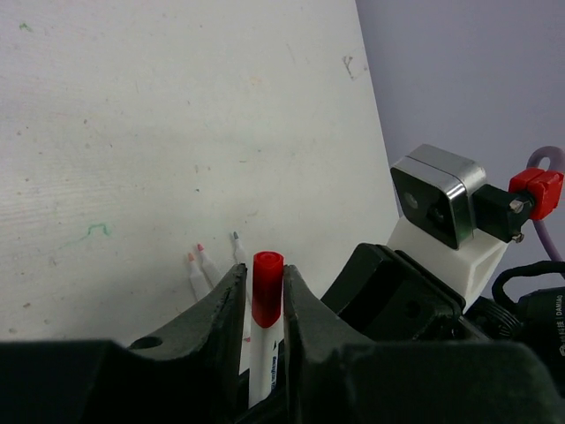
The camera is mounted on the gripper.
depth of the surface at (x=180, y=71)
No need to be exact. ~0.33 meters
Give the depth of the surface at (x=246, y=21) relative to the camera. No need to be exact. ~0.41 meters
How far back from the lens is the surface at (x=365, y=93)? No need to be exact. ~0.65 meters
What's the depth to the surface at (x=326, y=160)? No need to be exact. ~0.51 meters
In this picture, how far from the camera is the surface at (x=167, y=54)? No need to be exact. ~0.32 meters
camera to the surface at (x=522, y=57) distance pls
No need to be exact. ~0.56 meters
